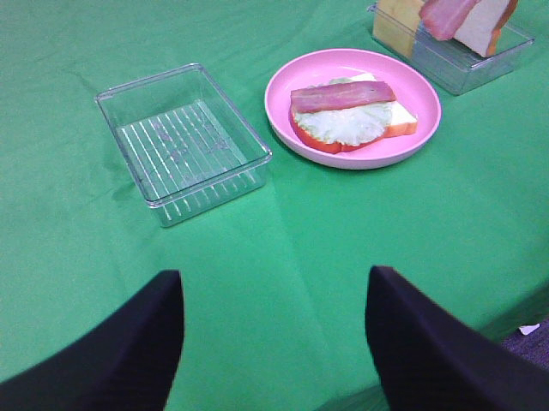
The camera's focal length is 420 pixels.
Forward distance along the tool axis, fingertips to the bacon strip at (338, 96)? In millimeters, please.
418
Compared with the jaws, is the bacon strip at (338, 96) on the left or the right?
right
